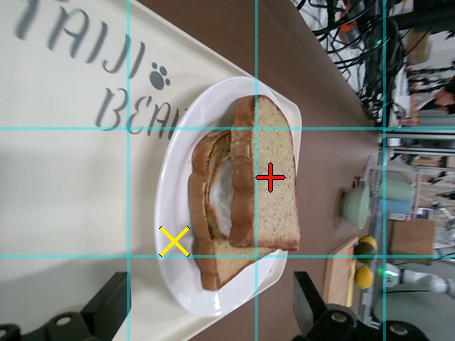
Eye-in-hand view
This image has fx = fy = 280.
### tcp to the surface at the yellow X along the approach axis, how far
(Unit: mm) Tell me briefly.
Something like 49 mm.

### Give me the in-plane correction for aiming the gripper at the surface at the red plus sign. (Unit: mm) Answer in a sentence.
Slide 47 mm to the right and 51 mm up.

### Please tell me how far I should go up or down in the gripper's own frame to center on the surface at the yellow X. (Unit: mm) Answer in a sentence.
I'd say 5 mm up.

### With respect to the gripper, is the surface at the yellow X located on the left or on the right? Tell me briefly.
From what I can see, left.

